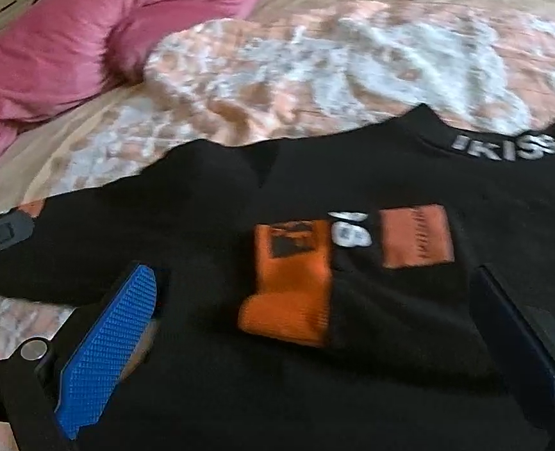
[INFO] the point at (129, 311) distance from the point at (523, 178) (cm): 27
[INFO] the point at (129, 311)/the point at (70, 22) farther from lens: point at (70, 22)
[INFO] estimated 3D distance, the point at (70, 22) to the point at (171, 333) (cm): 53
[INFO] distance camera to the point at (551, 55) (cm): 36
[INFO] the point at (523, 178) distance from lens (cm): 25
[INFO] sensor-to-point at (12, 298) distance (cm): 30
